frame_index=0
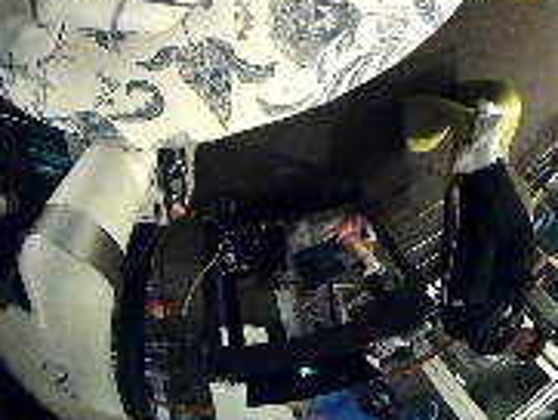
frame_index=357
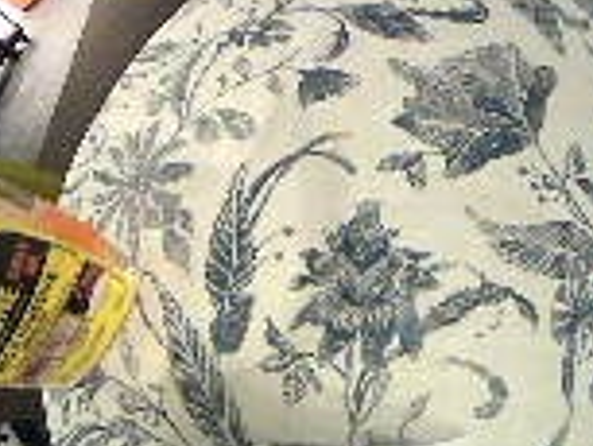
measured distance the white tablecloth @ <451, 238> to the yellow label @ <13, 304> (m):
0.20
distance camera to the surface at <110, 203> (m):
0.20
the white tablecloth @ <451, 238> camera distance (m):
0.14
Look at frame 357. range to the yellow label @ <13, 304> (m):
0.08
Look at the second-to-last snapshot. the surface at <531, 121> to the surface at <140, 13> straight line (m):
3.27
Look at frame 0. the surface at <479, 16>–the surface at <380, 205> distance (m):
1.55
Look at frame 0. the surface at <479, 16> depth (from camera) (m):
0.74
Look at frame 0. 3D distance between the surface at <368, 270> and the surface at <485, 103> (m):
1.06
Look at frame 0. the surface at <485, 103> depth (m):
0.62
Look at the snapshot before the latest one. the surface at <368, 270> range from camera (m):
1.35
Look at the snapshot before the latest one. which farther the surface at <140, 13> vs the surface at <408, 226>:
surface at <408, 226>
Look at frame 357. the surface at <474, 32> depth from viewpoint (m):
0.17
